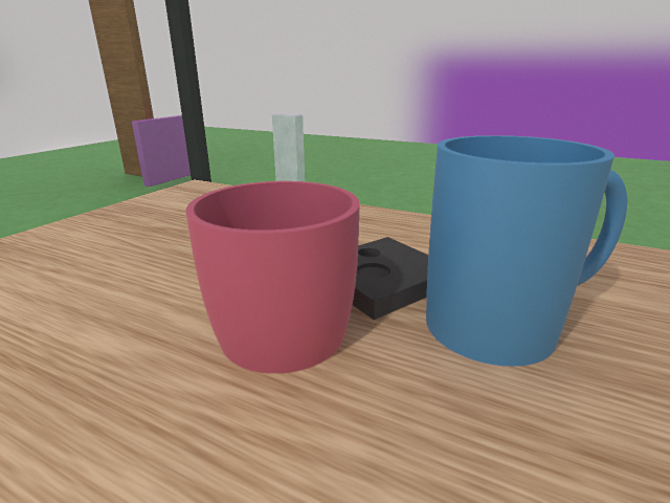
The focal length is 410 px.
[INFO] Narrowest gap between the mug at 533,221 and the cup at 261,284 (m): 0.039
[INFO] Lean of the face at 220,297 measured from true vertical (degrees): 3
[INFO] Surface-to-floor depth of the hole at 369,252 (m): 0.006
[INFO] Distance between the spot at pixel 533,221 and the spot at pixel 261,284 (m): 0.120
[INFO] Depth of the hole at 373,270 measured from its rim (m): 0.003
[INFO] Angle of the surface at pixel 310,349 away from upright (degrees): 10
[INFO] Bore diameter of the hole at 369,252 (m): 0.017
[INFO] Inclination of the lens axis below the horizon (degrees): 24
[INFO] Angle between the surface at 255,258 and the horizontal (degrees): 89
